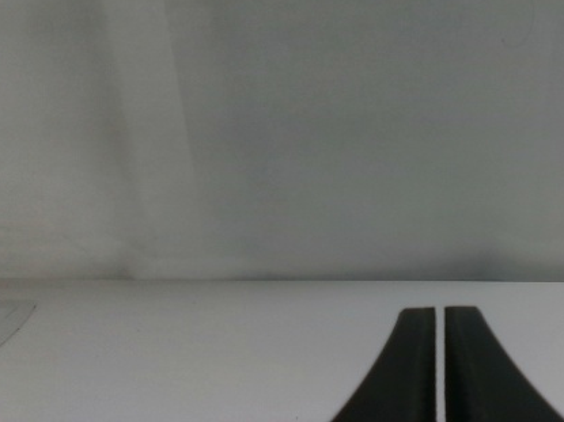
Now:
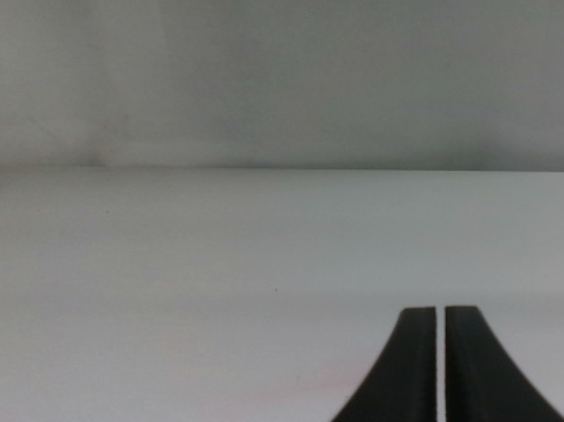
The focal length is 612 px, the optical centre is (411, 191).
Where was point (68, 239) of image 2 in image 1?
[102, 361]
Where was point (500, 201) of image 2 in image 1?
[502, 316]
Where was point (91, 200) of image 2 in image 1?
[122, 317]
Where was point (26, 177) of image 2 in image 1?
[60, 291]
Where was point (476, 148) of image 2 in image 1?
[478, 258]
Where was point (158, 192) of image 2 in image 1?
[183, 307]
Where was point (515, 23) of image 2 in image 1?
[511, 151]
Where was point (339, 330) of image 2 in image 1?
out of view
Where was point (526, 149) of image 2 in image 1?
[525, 259]
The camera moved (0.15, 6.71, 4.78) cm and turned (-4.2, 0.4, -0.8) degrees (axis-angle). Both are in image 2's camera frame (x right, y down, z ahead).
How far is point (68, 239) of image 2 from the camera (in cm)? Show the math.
In image 1: (102, 361)
Lens distortion: small
Without the rotation = (102, 361) rotated by (4.2, -0.4, 0.8) degrees = (100, 310)
Shift in y = 310 - 239 = 71 px
Pixels from centre = 310 - 191 = 119 px
Depth = (focal length * move down - pixels from centre * move ahead) / shift = (612 * 6.71 - 119 * 4.78) / 71 = (4106.52 - 568.82) / 71 = 3537.7 / 71 = 49.8 cm
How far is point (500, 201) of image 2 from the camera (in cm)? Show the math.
In image 1: (502, 316)
Lens distortion: small
Without the rotation = (502, 316) rotated by (4.2, -0.4, 0.8) degrees = (495, 271)
Shift in y = 271 - 201 = 70 px
Pixels from centre = 271 - 191 = 80 px
Depth = (focal length * move down - pixels from centre * move ahead) / shift = (612 * 6.71 - 80 * 4.78) / 70 = (4106.52 - 382.4) / 70 = 3724.12 / 70 = 53.2 cm
